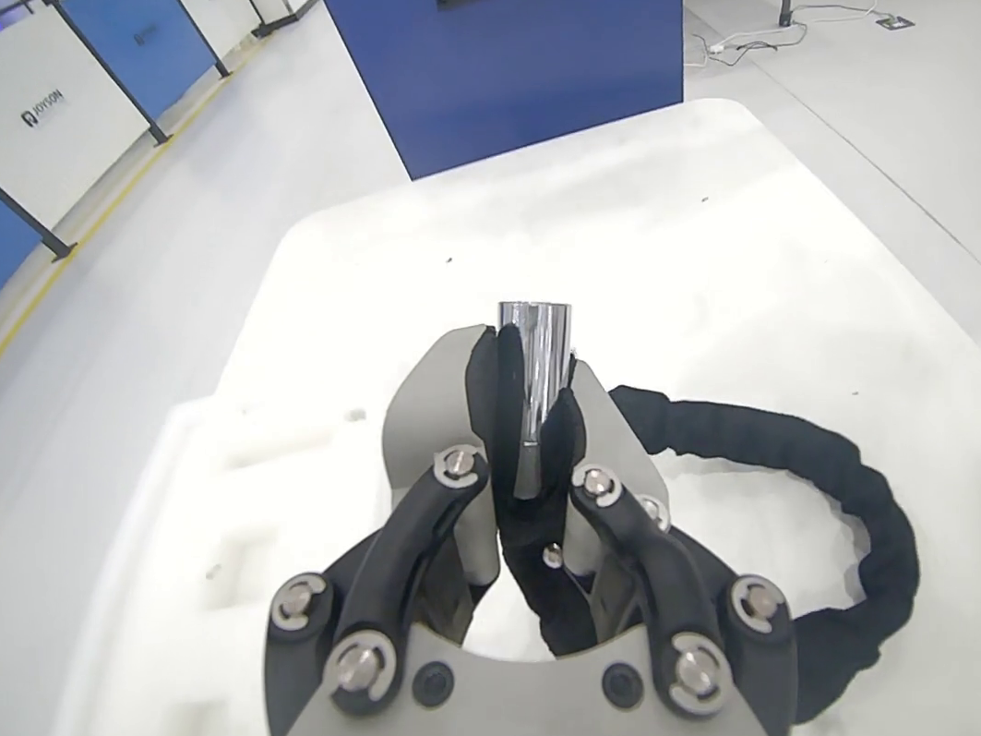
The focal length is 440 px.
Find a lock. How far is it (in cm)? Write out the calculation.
Pixel: (533, 356)
Endpoints: (534, 302), (534, 497)
Span in the image = 497 - 302 = 195 px
Physical span: about 4.9 cm
Distance from the camera = focal length * physical span / span in the image = 440 * 4.9 / 195 = 11.1 cm
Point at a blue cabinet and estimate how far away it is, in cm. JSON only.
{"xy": [522, 18], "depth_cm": 49.6}
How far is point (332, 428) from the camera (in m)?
0.313
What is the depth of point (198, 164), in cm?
277.8
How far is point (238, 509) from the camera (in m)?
0.291
